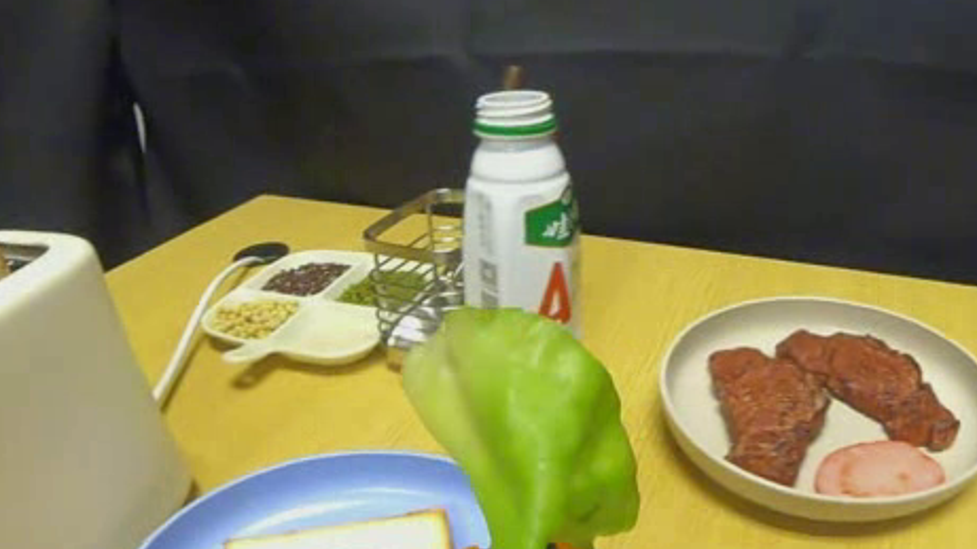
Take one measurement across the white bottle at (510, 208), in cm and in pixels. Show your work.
Actual size ≈ 5.5 cm
Edges: (463, 206), (577, 211)
Apparent size = sqrt((577 - 463)^2 + (211 - 206)^2) = 114 px
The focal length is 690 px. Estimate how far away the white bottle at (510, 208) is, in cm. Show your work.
Depth = focal length * actual size / apparent size = 690 * 5.5 / 114 = 33.3 cm
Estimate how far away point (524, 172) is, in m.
0.318
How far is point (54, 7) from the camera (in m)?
0.716
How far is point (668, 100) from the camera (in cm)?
61.5
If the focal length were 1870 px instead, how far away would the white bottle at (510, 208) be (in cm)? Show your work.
Depth = focal length * actual size / apparent size = 1870 * 5.5 / 114 = 90.2 cm
